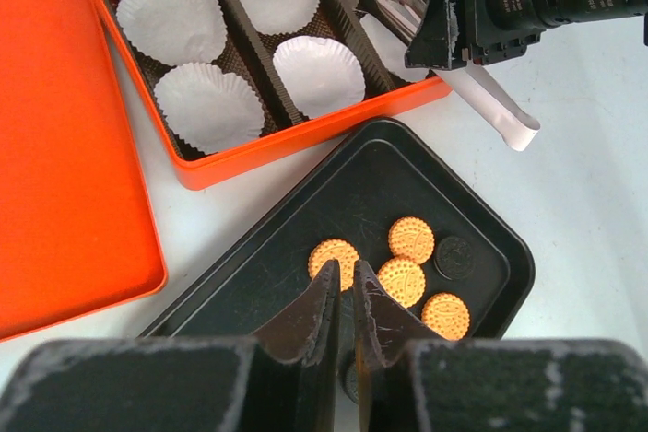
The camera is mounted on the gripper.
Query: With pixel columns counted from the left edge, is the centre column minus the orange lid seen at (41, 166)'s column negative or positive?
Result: Positive
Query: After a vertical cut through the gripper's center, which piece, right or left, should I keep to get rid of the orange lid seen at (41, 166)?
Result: Right
